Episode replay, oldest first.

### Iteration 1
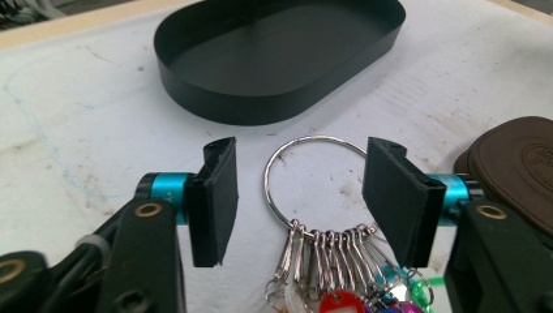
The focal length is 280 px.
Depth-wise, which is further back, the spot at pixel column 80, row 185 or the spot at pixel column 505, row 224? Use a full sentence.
Checking the spot at pixel column 80, row 185 against the spot at pixel column 505, row 224, the farther from the camera turns out to be the spot at pixel column 80, row 185.

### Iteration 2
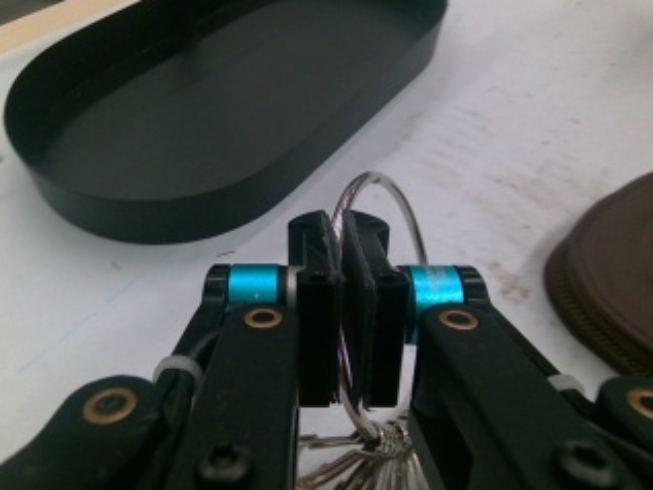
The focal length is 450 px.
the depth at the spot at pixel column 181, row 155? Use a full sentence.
The spot at pixel column 181, row 155 lies at roughly 23.3 centimetres from the camera.
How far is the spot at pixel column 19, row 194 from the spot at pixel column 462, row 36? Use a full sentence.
The segment joining the spot at pixel column 19, row 194 and the spot at pixel column 462, row 36 has a length of 30.3 centimetres.
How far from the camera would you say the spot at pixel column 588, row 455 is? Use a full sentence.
Judging by eye, the spot at pixel column 588, row 455 is 5.0 centimetres from the camera.

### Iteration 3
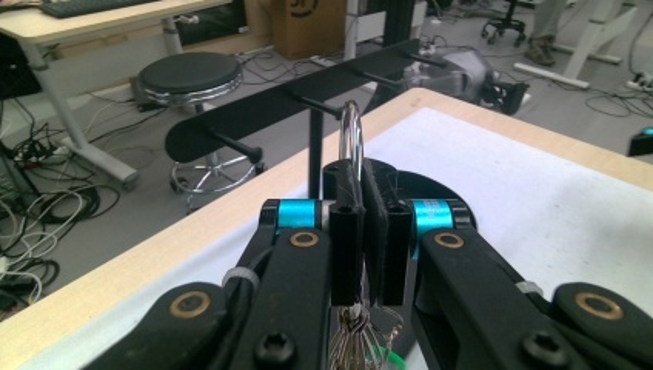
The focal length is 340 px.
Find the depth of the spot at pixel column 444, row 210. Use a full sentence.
In this image, the depth of the spot at pixel column 444, row 210 is roughly 8.8 centimetres.

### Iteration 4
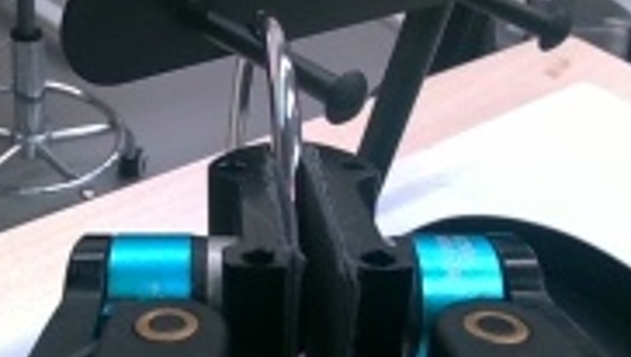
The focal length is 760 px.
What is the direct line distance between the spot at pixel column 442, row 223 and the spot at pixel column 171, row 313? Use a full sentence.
Measured point to point, the spot at pixel column 442, row 223 and the spot at pixel column 171, row 313 are 31.1 centimetres apart.
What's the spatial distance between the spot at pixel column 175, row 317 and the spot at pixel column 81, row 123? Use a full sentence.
The distance from the spot at pixel column 175, row 317 to the spot at pixel column 81, row 123 is 141.0 centimetres.
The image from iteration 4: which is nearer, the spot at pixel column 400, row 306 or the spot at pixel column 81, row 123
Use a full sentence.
Comparing how far the spot at pixel column 400, row 306 and the spot at pixel column 81, row 123 are from the camera, the nearer is the spot at pixel column 400, row 306.
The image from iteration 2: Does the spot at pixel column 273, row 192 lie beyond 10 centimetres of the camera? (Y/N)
Y

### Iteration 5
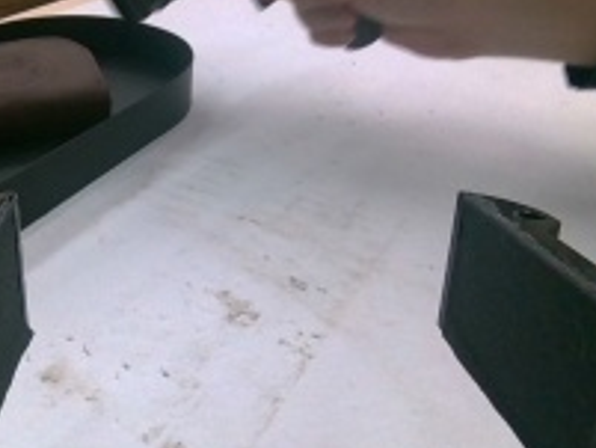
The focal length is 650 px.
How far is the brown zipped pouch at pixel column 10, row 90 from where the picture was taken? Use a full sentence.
The depth at the brown zipped pouch at pixel column 10, row 90 is 33.1 centimetres.
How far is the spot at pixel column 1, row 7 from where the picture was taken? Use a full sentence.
The distance between the camera and the spot at pixel column 1, row 7 comes out to 238.3 centimetres.
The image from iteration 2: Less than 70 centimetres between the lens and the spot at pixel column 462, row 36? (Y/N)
Y
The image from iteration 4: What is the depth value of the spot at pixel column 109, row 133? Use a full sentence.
The depth at the spot at pixel column 109, row 133 is 141.1 centimetres.
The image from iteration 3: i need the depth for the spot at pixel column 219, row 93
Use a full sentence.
The distance from the camera to the spot at pixel column 219, row 93 is 99.7 centimetres.
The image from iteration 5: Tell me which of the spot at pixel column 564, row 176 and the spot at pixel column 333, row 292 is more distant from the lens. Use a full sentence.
Seen from the camera, of the spot at pixel column 564, row 176 and the spot at pixel column 333, row 292 the further one is the spot at pixel column 564, row 176.
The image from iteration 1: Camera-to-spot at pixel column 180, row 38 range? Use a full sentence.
The z-distance from the camera to the spot at pixel column 180, row 38 is 27.5 centimetres.
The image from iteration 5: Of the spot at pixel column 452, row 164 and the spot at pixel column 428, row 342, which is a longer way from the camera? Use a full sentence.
Measured from the camera, the farther of the spot at pixel column 452, row 164 and the spot at pixel column 428, row 342 is the spot at pixel column 452, row 164.
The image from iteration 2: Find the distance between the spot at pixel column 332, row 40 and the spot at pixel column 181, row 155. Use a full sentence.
Measured point to point, the spot at pixel column 332, row 40 and the spot at pixel column 181, row 155 are 14.7 centimetres apart.
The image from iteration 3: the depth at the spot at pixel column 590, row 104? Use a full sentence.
Relative to the camera, the spot at pixel column 590, row 104 sits at a depth of 209.0 centimetres.
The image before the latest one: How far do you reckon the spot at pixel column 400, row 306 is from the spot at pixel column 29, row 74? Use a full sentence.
The segment joining the spot at pixel column 400, row 306 and the spot at pixel column 29, row 74 has a length of 117.1 centimetres.
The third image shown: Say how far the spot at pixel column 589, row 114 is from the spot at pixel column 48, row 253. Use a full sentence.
The Euclidean distance from the spot at pixel column 589, row 114 to the spot at pixel column 48, row 253 measures 273.5 centimetres.
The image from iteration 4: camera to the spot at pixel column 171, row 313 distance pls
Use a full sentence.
The range from the camera to the spot at pixel column 171, row 313 is 7.6 centimetres.
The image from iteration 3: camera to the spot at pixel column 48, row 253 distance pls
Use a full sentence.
The z-distance from the camera to the spot at pixel column 48, row 253 is 112.0 centimetres.
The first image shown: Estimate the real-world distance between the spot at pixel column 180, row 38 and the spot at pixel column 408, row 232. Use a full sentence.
The vector from the spot at pixel column 180, row 38 to the spot at pixel column 408, row 232 has a length of 27.2 centimetres.
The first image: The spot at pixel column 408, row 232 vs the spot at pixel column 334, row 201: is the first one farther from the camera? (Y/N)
N
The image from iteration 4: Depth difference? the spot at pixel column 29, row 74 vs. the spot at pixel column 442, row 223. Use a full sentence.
The front-to-back separation from the spot at pixel column 442, row 223 back to the spot at pixel column 29, row 74 is 76.9 centimetres.
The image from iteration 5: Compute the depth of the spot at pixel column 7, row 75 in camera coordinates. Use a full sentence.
The estimated depth of the spot at pixel column 7, row 75 from the camera is 34.4 centimetres.
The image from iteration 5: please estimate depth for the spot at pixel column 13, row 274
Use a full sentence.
The range from the camera to the spot at pixel column 13, row 274 is 9.6 centimetres.
